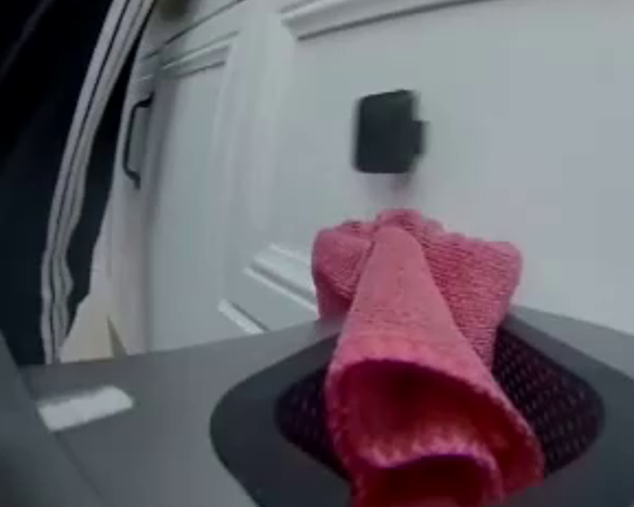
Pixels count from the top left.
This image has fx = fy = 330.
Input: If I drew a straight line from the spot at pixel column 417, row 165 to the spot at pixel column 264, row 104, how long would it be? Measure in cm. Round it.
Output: The vector from the spot at pixel column 417, row 165 to the spot at pixel column 264, row 104 has a length of 12 cm.
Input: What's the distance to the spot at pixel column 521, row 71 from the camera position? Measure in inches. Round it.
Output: From where the picture was taken, the spot at pixel column 521, row 71 is about 3 in away.
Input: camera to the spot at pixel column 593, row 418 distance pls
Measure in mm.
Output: From where the picture was taken, the spot at pixel column 593, row 418 is about 47 mm away.
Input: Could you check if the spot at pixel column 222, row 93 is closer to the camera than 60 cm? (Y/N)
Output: Y
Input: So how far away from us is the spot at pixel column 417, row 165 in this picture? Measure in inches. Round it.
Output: The range from the camera to the spot at pixel column 417, row 165 is 5 in.
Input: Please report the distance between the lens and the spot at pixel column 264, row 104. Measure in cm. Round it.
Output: The z-distance from the camera to the spot at pixel column 264, row 104 is 20 cm.
